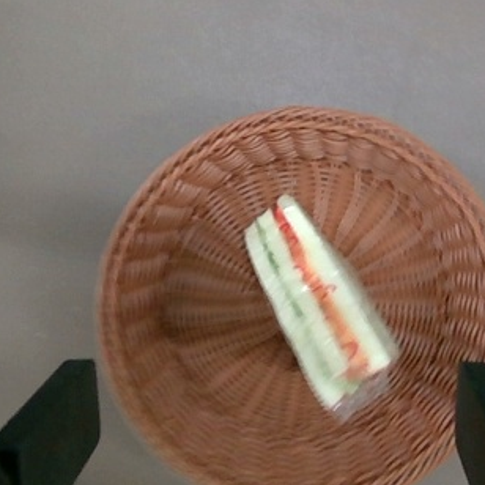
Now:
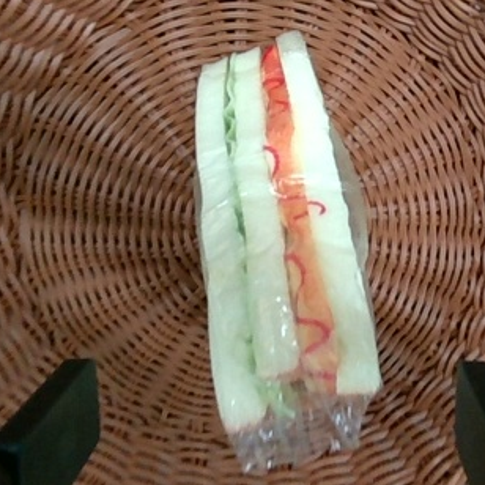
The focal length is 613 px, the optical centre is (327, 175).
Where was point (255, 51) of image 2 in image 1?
[268, 211]
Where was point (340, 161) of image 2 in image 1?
[334, 258]
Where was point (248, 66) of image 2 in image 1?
[268, 223]
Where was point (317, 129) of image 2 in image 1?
[316, 246]
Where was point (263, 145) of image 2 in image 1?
[293, 266]
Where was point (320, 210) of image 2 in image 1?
[333, 288]
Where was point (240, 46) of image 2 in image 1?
[258, 210]
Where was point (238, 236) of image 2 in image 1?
[299, 318]
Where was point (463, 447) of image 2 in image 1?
on the gripper
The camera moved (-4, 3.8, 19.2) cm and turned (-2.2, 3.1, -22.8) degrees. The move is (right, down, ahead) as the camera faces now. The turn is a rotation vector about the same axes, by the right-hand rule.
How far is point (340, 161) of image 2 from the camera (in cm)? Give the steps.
Same point in image 1: (334, 258)
Lens distortion: small
Corrected for the turn = (334, 258) rotated by (2.2, -3.1, 22.8) degrees = (274, 225)
Shift in x = 274 - 340 = -66 px
Pixels from centre = 274 - 327 = -53 px
Depth = (focal length × move right - pixels from centre × move ahead) / shift = (613 × (-4) - (-53) × 19.2) / (-66) = (-2452 - (-1017.6)) / (-66) = -1434.4 / (-66) = 21.7 cm
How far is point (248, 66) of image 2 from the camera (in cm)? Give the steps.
Same point in image 1: (268, 223)
Lens distortion: small
Corrected for the turn = (268, 223) rotated by (2.2, -3.1, 22.8) degrees = (226, 167)
Shift in y = 167 - 66 = 101 px
Pixels from centre = 167 - 175 = -8 px
Depth = (focal length × move down - pixels from centre × move ahead) / shift = (613 × 3.8 - (-8) × 19.2) / 101 = (2329.4 - (-153.6)) / 101 = 2483 / 101 = 24.6 cm
